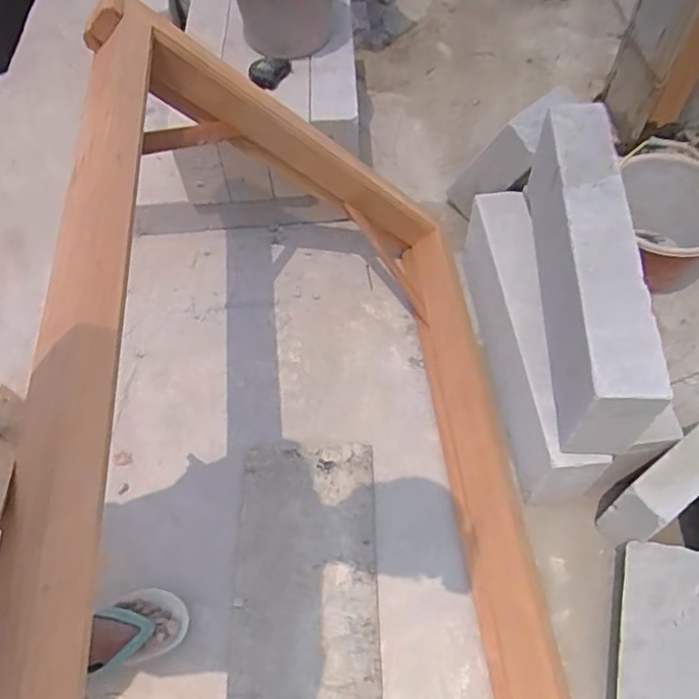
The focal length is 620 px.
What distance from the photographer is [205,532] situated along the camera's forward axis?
111.4 cm

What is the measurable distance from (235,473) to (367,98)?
1.116 metres

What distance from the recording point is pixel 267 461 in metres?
1.169

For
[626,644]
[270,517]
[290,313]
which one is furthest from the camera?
[290,313]

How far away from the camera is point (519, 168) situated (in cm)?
120.4

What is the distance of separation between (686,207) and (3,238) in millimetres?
1529

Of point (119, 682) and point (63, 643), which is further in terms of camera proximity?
point (119, 682)

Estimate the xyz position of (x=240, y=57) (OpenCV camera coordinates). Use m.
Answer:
(-0.280, -0.748, 1.580)

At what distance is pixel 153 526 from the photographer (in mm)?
1129

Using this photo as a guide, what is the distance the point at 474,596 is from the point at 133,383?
30.63 inches

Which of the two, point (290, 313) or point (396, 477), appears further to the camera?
point (290, 313)

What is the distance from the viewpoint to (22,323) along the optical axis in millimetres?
1398

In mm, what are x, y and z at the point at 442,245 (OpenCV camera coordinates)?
(205, -229, 1358)

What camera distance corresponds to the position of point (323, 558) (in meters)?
1.067

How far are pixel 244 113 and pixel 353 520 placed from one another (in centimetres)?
73.7

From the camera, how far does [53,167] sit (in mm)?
1594

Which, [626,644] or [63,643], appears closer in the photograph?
[63,643]

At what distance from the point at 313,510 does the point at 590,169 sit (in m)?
0.745

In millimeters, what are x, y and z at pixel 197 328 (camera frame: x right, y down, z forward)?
(-336, -46, 1363)

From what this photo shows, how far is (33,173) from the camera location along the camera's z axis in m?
1.609

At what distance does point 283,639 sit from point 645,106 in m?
1.337

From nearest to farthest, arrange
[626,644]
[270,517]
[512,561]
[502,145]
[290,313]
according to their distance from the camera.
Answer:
[626,644] < [512,561] < [270,517] < [502,145] < [290,313]

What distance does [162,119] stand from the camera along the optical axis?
3.477 feet
